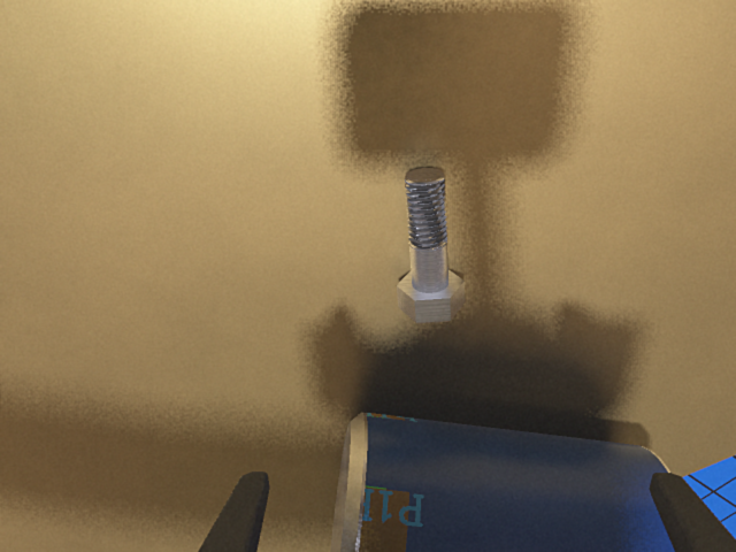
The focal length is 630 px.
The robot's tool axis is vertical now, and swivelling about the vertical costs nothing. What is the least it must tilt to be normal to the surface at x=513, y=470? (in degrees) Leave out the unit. 83
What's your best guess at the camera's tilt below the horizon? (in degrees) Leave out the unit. 59
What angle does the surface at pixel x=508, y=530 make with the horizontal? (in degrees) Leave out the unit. 53
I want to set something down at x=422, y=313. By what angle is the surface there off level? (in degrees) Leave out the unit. 0
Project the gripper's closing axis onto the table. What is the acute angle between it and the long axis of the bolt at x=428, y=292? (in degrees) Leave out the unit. 87
